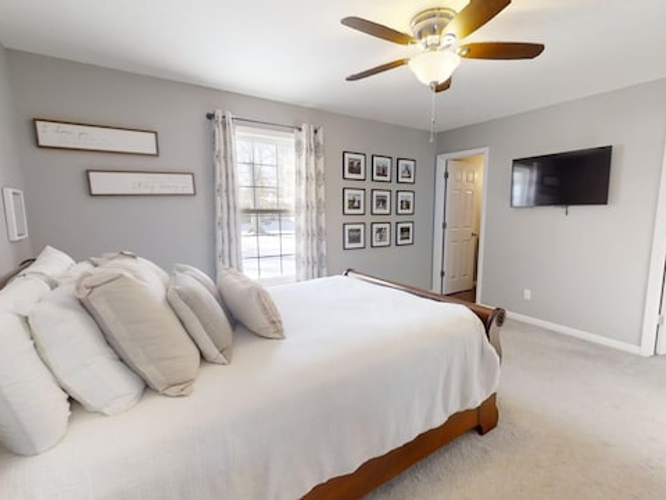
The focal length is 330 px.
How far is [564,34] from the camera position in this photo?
1981 millimetres

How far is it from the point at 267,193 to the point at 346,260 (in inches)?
48.5

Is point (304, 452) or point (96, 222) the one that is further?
point (96, 222)

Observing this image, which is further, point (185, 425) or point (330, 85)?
point (330, 85)

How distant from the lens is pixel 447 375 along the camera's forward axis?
64.0 inches

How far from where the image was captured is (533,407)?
212 centimetres

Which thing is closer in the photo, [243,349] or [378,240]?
[243,349]

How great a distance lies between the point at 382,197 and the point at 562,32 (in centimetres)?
252

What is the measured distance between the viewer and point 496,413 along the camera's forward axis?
75.9 inches

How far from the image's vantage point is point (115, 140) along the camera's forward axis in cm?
284

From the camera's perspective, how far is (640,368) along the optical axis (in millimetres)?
2584

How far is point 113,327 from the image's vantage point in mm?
1148

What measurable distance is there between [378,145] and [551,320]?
9.41 feet

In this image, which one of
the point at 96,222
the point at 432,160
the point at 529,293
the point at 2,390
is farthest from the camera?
the point at 432,160

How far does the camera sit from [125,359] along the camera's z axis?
1168 millimetres

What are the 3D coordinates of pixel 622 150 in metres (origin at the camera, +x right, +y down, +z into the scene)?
(2.68, -0.92, 2.86)

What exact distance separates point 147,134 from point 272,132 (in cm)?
112

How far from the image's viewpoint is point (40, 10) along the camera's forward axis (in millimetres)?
2048

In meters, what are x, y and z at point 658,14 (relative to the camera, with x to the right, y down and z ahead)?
(1.84, -1.33, 1.73)

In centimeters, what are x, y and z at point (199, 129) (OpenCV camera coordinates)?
(-121, -110, 317)

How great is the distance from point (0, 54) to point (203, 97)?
1.27 metres

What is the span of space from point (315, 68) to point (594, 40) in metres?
1.96

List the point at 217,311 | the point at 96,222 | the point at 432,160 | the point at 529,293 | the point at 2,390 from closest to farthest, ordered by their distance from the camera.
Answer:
the point at 2,390, the point at 217,311, the point at 96,222, the point at 529,293, the point at 432,160
